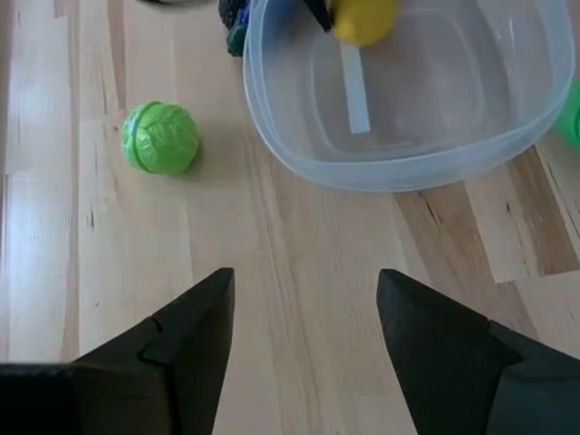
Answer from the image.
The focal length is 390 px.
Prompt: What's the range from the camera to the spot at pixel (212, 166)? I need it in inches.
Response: 10.7 inches.

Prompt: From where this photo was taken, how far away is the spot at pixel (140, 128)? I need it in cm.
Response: 24.9 centimeters.

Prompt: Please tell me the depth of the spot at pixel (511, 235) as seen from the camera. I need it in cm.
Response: 21.8 centimeters.

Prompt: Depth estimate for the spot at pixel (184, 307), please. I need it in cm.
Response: 7.8 centimeters.

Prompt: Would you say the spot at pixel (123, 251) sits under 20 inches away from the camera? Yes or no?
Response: Yes.

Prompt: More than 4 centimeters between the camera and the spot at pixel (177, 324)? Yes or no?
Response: Yes.

